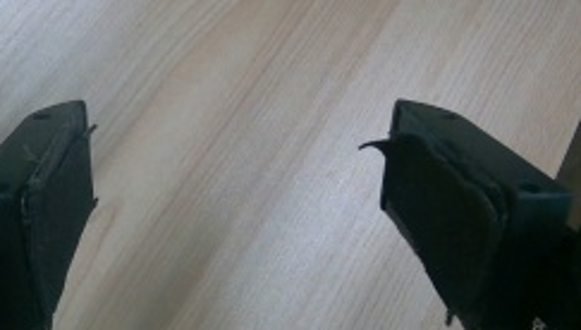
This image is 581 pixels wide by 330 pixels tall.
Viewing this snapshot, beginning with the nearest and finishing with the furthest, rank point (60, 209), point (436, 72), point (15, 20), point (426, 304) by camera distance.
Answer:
point (60, 209) < point (15, 20) < point (426, 304) < point (436, 72)

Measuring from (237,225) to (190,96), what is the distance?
45 millimetres

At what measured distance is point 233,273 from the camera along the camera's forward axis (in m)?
0.16

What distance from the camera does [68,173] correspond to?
0.09 m

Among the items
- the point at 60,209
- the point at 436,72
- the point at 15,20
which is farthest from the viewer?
the point at 436,72

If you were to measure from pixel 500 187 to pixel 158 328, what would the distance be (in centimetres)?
10.8

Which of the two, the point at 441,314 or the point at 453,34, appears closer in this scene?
the point at 441,314

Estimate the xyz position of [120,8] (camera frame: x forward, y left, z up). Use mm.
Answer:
(168, 57, 53)

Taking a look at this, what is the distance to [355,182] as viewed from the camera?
181mm

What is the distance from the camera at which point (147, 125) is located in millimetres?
162

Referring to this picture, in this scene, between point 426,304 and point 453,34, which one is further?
point 453,34

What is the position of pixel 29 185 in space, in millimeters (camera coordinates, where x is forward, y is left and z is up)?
(71, 38, -3)

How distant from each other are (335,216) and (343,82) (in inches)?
1.88

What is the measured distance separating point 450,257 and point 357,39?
120 millimetres

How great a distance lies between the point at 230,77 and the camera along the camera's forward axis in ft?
0.57

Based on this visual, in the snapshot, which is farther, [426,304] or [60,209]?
[426,304]

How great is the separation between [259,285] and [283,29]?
8.9 cm

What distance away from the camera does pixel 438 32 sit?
8.10 inches

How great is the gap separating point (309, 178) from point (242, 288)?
0.04 meters

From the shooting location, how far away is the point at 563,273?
0.265ft

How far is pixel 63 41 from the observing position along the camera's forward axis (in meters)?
0.16

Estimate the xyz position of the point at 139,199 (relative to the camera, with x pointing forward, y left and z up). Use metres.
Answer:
(0.157, 0.047, -0.011)

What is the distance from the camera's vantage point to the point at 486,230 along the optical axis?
8.1cm
